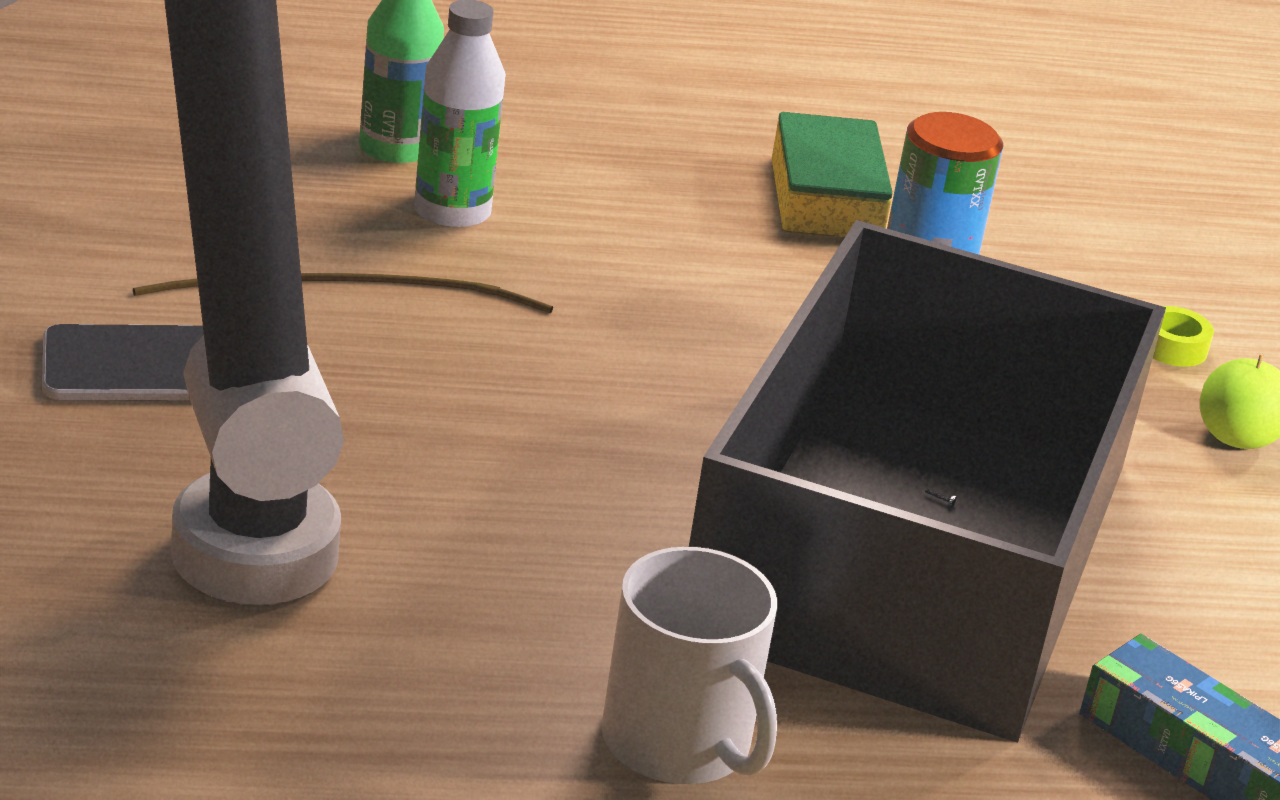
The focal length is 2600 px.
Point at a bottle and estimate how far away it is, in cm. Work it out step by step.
Pixel: (460, 121)
Opposite edges: (422, 109), (500, 116)
Apparent size = sqrt((500 - 422)^2 + (116 - 109)^2) = 78 px
Actual size ≈ 5.3 cm
Depth = focal length * actual size / apparent size = 2600 * 5.3 / 78 = 176.7 cm
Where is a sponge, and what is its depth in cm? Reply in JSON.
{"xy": [829, 174], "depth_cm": 185.8}
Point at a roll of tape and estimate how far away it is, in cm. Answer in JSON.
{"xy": [1183, 338], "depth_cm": 176.6}
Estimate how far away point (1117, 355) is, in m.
1.613
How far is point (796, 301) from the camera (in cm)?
178.2
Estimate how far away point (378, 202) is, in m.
1.826
